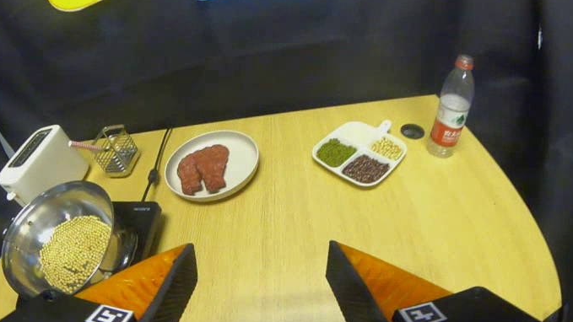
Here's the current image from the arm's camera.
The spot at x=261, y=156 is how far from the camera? 23.4 in
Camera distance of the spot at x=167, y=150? 25.6 in
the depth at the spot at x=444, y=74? 25.7 in
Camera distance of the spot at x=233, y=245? 16.7 in
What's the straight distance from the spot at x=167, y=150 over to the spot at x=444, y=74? 31.6 in
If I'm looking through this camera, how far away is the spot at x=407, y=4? 20.2 in
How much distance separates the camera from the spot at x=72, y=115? 24.4 in
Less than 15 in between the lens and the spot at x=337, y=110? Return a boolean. false
